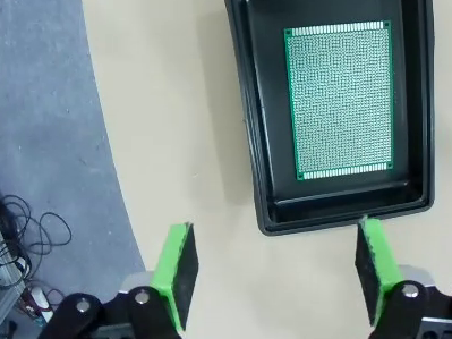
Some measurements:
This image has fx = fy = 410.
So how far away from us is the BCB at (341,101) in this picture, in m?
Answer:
Close to 0.304 meters.
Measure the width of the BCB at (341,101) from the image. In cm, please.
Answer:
8.0 centimeters
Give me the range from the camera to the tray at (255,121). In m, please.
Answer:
I'd say 0.283 meters.
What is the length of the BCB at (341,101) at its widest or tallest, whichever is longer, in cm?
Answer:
I'd say 11.9 centimeters.
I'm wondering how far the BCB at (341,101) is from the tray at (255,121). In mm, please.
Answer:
Close to 68 millimeters.
